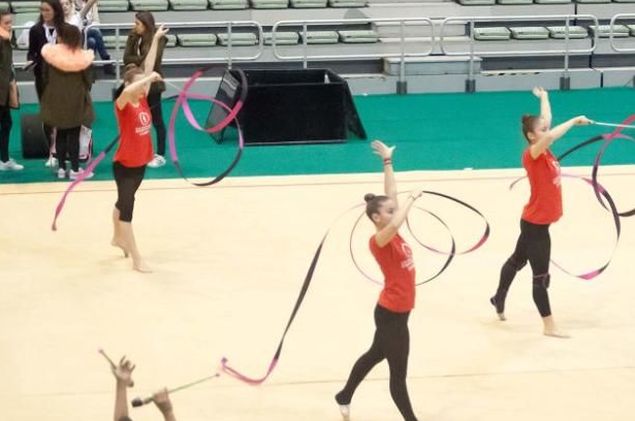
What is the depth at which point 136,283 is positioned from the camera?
9792 millimetres

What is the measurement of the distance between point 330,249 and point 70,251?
7.01ft

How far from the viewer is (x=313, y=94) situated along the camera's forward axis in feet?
48.9

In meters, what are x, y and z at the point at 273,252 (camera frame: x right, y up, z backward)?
(-0.36, -0.34, -10.52)

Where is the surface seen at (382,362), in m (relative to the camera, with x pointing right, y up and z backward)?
(0.42, -0.99, -8.32)

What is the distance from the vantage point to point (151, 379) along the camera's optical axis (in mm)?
7866

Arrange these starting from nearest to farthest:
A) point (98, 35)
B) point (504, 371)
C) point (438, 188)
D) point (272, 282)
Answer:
point (504, 371), point (272, 282), point (438, 188), point (98, 35)

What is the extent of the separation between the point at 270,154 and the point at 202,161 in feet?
2.63

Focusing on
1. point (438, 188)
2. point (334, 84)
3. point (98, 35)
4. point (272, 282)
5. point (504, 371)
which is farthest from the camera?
point (98, 35)

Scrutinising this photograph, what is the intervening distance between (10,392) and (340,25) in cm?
1345

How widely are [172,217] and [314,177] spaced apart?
1.89 metres

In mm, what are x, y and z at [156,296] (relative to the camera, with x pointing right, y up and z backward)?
(-1180, -633, -9477)

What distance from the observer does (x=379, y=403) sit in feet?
24.5

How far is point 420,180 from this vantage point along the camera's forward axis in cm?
1281

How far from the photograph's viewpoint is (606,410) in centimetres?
725

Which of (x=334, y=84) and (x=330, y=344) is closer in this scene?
(x=330, y=344)

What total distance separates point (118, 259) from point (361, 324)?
8.31 ft

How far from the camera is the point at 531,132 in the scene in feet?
26.8

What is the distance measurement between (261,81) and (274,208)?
3899 mm

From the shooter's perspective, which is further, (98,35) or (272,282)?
(98,35)

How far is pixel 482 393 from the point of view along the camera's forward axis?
24.8 feet

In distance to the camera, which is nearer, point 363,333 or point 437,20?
point 363,333

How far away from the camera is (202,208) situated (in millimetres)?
11944
